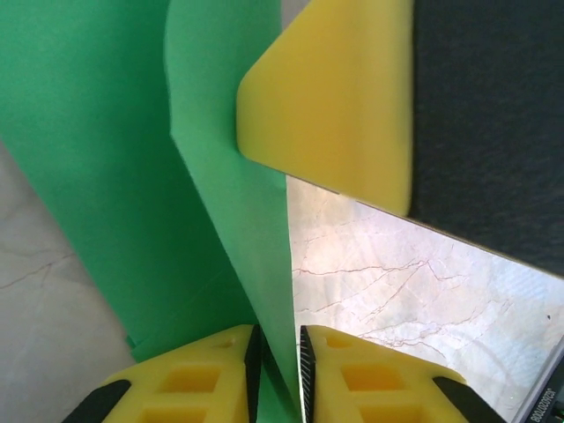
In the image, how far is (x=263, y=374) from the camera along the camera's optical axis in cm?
9.0

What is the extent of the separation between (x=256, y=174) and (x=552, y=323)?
0.346m

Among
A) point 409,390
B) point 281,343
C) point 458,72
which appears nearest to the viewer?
point 458,72

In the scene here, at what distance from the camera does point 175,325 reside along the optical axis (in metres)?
0.082

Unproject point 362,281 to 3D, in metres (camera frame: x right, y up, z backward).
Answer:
(0.031, -0.025, -0.127)

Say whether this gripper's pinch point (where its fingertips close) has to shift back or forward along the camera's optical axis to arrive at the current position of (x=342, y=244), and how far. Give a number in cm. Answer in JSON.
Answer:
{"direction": "forward", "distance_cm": 2.6}

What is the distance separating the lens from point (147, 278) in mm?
77

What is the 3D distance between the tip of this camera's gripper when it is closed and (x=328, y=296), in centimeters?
3.0

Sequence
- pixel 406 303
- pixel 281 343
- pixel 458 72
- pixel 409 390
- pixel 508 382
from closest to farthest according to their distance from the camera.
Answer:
pixel 458 72, pixel 409 390, pixel 281 343, pixel 406 303, pixel 508 382

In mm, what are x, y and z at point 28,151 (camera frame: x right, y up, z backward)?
(-45, 11, -62)

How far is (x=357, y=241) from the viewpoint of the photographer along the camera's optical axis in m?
0.124

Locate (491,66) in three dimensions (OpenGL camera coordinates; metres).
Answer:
(0.024, 0.016, -0.038)

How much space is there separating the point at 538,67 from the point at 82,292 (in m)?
0.082

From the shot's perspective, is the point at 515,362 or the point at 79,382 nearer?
the point at 79,382

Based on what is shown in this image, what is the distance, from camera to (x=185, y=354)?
0.240 feet

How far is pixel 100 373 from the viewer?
7.3cm

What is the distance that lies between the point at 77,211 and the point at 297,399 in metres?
0.069

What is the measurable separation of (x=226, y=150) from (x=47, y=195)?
0.035 meters

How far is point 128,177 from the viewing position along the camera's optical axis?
7.2 cm

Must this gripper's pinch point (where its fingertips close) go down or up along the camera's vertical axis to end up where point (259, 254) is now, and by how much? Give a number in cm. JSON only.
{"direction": "up", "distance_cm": 2.6}

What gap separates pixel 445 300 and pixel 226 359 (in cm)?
13.7

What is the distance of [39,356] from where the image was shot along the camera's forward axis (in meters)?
0.066

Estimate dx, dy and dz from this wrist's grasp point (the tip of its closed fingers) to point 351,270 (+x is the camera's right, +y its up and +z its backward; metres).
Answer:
(0.025, 0.015, -0.030)

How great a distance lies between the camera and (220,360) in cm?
7.1

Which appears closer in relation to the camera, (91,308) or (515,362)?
(91,308)
